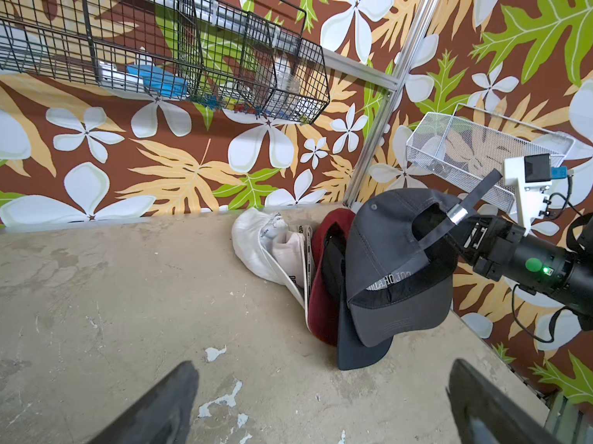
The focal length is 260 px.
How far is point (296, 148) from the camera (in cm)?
72.8
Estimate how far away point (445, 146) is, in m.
0.701
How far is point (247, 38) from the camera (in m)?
0.492
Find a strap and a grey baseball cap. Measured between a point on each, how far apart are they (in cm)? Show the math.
Strap: pixel (446, 227), depth ≈ 31.3 cm
Grey baseball cap: pixel (391, 260), depth ≈ 34.5 cm
Gap in the image plane ≈ 7.0 cm
Depth gap = 34.5 − 31.3 = 3.2 cm
Straight-line distance = √(gap in the image plane² + depth gap²) = √(7.0² + 3.2²) = 7.7 cm
